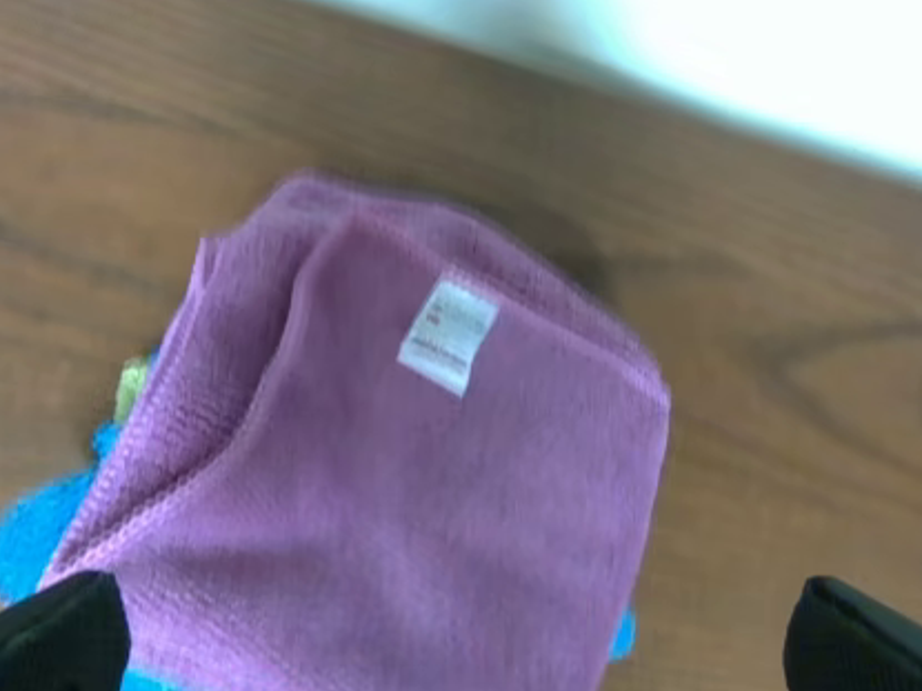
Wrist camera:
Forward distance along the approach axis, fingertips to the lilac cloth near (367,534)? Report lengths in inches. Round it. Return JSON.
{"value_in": 3}
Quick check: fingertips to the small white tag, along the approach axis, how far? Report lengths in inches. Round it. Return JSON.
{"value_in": 5}
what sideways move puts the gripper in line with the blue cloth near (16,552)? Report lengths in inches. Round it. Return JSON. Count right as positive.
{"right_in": -4}
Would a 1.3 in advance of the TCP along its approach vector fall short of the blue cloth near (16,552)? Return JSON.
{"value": true}
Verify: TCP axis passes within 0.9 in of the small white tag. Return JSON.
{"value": true}
